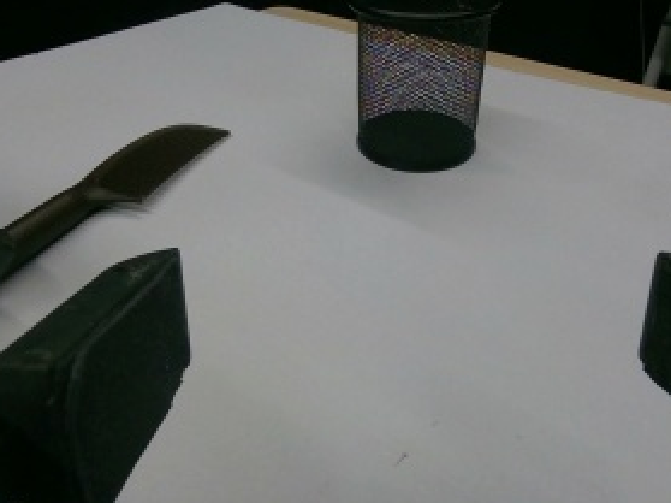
**How much depth separates the spot at (244, 335) from the spot at (78, 70) (m)? Leave out the unit.**
0.25

**What is the depth value of the spot at (559, 54) (m)? Leave out the unit.**
1.75

**Depth to the spot at (140, 367), please. [m] Leave out the unit.**
0.08

**The spot at (571, 359): more than 0.4 m from the lens or not? (Y/N)**
N

**What's the camera's distance to the spot at (97, 367) (m)? Leave out the unit.**
0.07

